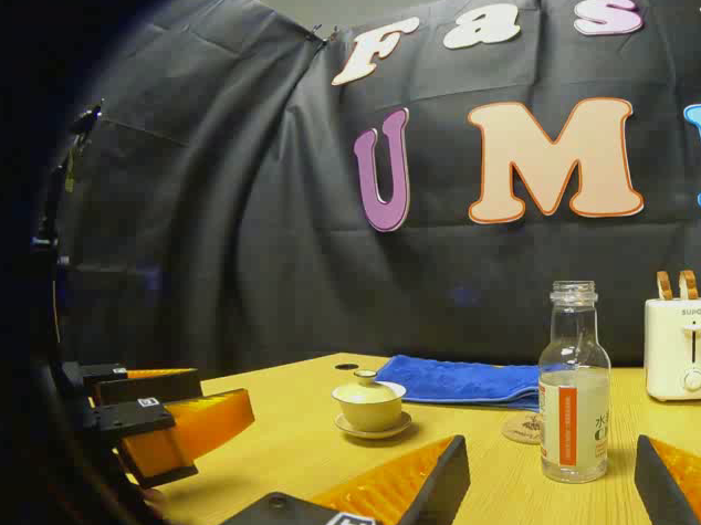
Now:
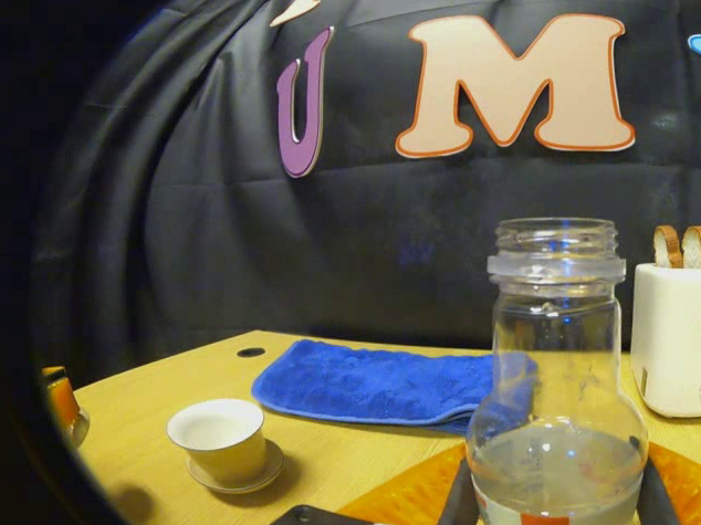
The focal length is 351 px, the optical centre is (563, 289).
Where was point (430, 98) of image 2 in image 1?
[491, 176]
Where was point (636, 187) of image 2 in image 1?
[645, 242]
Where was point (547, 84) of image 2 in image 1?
[577, 164]
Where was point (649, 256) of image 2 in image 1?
[655, 293]
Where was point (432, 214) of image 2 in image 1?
[497, 265]
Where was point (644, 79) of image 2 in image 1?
[648, 151]
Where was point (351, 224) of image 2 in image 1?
[432, 270]
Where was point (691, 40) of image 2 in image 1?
[686, 111]
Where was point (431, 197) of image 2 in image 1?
[496, 252]
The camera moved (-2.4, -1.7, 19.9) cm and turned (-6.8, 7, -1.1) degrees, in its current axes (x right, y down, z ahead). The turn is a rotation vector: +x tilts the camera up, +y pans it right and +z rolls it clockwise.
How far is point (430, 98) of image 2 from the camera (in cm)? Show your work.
Match in image 1: (491, 176)
Lens distortion: too large to triangulate
Depth ≈ 47.5 cm
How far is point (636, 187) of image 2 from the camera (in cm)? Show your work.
Match in image 1: (645, 242)
Lens distortion: too large to triangulate
Depth ≈ 51.2 cm
